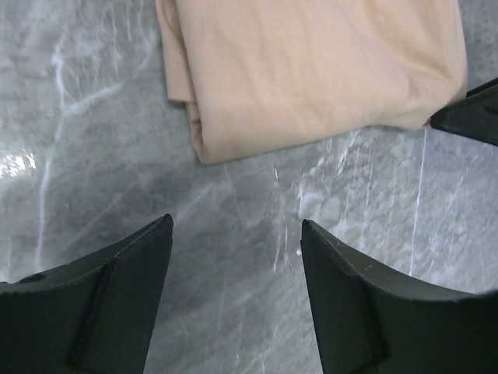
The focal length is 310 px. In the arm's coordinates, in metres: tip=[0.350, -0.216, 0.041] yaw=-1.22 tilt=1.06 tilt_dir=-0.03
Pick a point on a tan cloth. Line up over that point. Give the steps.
Tan cloth: pixel (270, 74)
Going straight down, the gripper lands at: (211, 222)
Gap right in the picture ≈ 0.015 m
Gap up in the picture ≈ 0.076 m
Picture right, in the arm's axes = (cos(yaw), sin(yaw)) = (cos(-1.22), sin(-1.22)) = (0.344, -0.939)
Picture up, in the arm's axes = (-sin(yaw), cos(yaw)) = (0.939, 0.344)
Move = gap right × picture right + gap up × picture up = 0.015 × (0.344, -0.939) + 0.076 × (0.939, 0.344) = (0.077, 0.012) m
Target = tip + move = (0.350, -0.216) + (0.077, 0.012) = (0.427, -0.204) m
Distance to move = √(0.077² + 0.012²) = 0.078 m
Lined up to begin with (within 0.02 m)? 0.078 ≥ 0.02, so no
